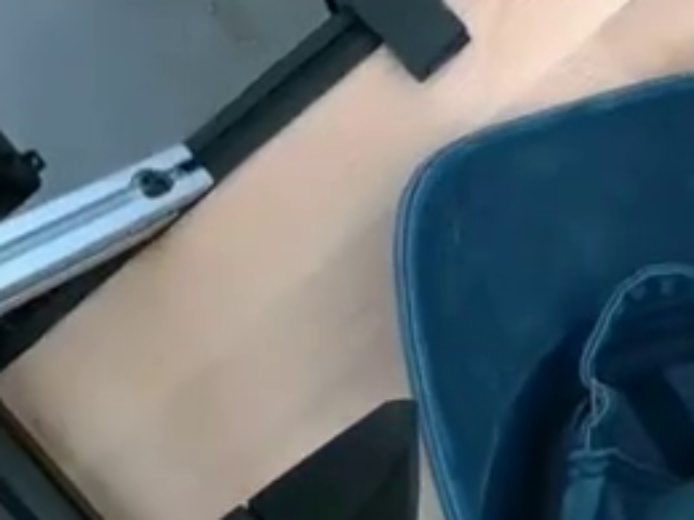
From where the picture was taken, the surface at (x=102, y=262) is about 33.8 cm away.
From where the picture was taken, the surface at (x=54, y=518) is about 33.6 cm away.
From where the picture was taken, the surface at (x=647, y=222) is about 28.9 cm away.
From where the picture was taken, the surface at (x=294, y=377) is about 32.8 cm away.
From where the picture was taken, the surface at (x=556, y=220) is about 29.3 cm away.
From where the picture was taken, the surface at (x=452, y=468) is about 26.5 cm away.
Taking depth into account, the surface at (x=353, y=84) and the surface at (x=556, y=220) are 9.1 cm apart.
The camera's distance to the surface at (x=353, y=84) comes out to 32.2 cm.
